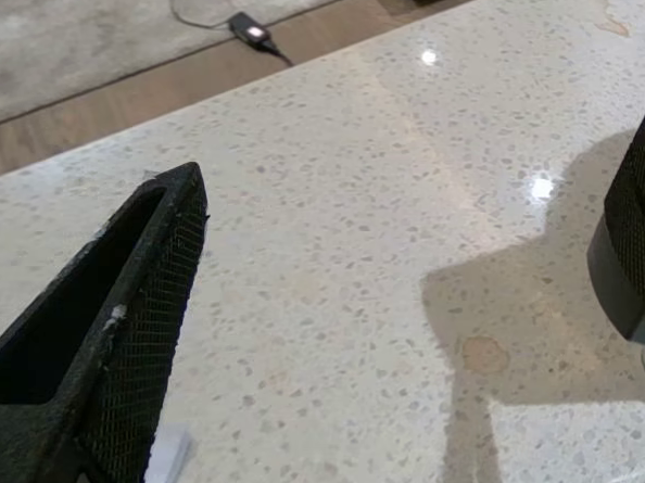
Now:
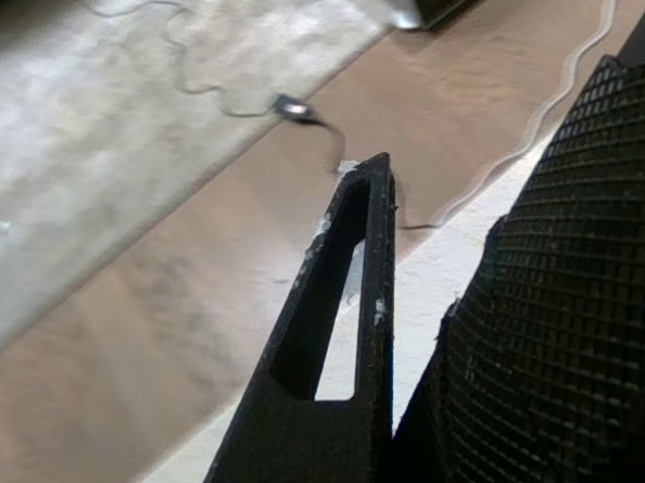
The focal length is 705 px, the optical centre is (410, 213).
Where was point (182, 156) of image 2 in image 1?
[109, 45]
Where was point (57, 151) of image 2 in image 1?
out of view
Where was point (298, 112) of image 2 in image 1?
[254, 34]
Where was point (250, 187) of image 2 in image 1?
[179, 95]
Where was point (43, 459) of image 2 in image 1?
out of view
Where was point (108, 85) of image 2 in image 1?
out of view
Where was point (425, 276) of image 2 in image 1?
[519, 11]
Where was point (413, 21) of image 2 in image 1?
out of view
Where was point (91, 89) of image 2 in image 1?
out of view
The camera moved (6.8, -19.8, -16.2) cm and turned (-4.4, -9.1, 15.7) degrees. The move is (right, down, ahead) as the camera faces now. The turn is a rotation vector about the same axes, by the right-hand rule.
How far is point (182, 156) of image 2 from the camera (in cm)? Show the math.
Same point in image 1: (109, 45)
Lens distortion: small
Without the rotation = (109, 45) rotated by (4.4, 9.1, -15.7) degrees = (190, 69)
Disparity in y = 69 - 156 = -87 px
Pixels from centre = 69 - 213 = -144 px
Depth = (focal length · move down - pixels from centre · move ahead) / disparity = (705 · (-19.8) - (-144) · (-16.2)) / (-87) = (-13959 - 2332.8) / (-87) = -16291.8 / (-87) = 187.3 cm
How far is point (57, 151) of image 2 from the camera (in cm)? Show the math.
Same point in image 1: out of view, so can't triangulate
Depth ≈ 202.3 cm
